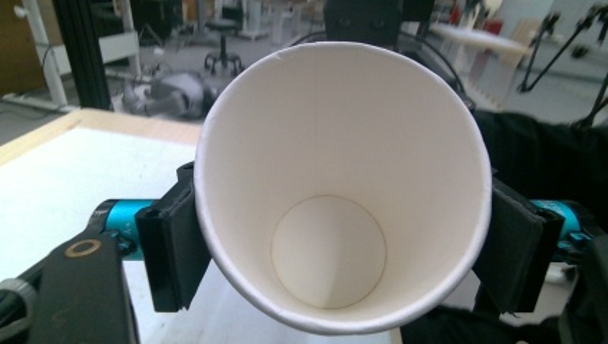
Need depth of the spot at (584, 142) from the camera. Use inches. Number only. 12.7
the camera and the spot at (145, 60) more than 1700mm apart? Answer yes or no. Yes
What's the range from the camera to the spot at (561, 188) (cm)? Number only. 32.2
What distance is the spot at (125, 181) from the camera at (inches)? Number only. 16.7
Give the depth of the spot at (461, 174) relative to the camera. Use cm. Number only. 8.7
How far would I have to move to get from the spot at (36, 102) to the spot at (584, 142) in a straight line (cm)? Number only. 255.4
